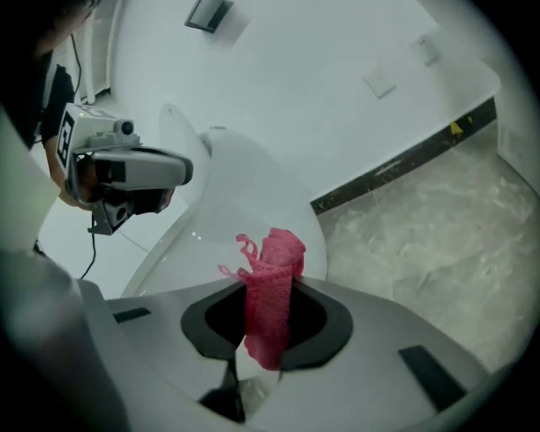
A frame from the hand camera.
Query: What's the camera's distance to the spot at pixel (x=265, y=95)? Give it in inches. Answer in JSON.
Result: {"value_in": 16.0}
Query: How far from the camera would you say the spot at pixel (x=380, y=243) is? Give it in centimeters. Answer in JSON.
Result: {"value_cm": 31.9}
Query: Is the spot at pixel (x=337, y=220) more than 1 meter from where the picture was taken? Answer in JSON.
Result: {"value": false}
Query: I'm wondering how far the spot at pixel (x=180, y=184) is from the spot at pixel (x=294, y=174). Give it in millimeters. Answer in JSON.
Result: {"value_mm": 570}
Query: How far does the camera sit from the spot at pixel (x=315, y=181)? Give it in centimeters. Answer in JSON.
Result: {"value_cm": 58.8}
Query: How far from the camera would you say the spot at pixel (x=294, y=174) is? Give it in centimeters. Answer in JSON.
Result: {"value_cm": 60.8}
